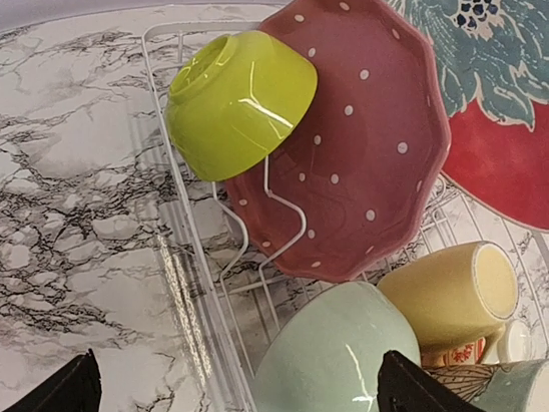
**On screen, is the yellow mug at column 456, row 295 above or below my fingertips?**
above

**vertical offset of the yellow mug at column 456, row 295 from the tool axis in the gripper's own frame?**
4.3 centimeters down

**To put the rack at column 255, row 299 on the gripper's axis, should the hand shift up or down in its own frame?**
down

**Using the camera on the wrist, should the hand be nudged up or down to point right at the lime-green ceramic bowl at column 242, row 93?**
up

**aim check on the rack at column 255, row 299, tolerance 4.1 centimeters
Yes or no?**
no

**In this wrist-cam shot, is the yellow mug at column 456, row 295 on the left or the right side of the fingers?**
right

